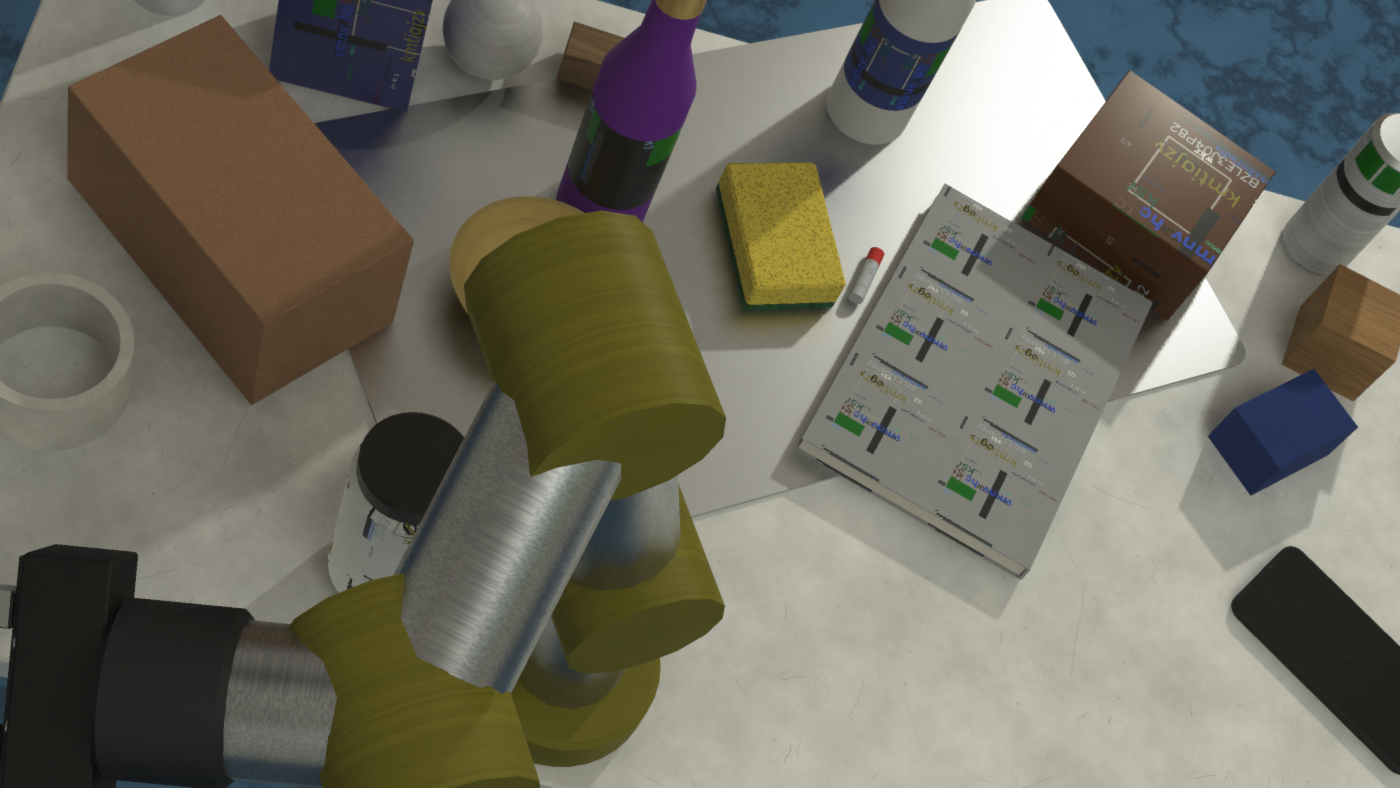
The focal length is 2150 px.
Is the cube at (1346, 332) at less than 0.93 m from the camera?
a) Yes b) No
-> b)
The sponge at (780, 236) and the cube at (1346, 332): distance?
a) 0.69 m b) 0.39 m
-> b)
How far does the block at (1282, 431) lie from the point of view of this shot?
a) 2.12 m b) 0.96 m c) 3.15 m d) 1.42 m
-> d)
